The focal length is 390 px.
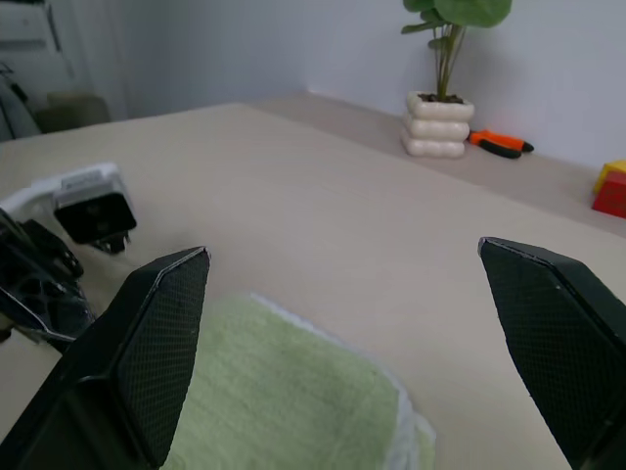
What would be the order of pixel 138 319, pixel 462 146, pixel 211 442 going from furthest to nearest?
pixel 462 146
pixel 211 442
pixel 138 319

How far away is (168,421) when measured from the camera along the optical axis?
0.07 meters

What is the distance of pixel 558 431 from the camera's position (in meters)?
0.07

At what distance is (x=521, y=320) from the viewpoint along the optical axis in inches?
3.23

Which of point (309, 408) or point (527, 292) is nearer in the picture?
point (527, 292)

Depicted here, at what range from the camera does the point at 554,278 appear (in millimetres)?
73

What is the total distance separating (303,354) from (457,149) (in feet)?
1.55

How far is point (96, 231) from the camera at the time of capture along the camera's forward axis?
24.5 centimetres

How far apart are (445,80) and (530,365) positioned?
62.4cm

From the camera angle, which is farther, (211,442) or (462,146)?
(462,146)

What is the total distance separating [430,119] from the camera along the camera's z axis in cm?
57.3

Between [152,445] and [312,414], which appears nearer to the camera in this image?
[152,445]

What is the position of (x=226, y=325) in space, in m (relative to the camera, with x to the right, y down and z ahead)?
(-0.057, 0.062, 0.262)

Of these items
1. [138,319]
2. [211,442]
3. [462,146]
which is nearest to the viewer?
[138,319]

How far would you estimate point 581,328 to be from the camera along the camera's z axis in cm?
6.4

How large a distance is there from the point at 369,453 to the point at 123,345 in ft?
0.55

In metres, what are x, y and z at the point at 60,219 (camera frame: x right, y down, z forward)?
(-0.148, -0.009, 0.226)

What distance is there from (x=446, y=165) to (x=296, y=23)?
50.3 centimetres

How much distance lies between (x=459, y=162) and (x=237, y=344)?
18.54 inches

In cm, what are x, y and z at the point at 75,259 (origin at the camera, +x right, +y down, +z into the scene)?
(-14.2, 1.5, 23.2)

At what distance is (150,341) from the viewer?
66 mm

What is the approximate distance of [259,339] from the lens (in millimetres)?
252

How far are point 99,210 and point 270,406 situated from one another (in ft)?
0.52
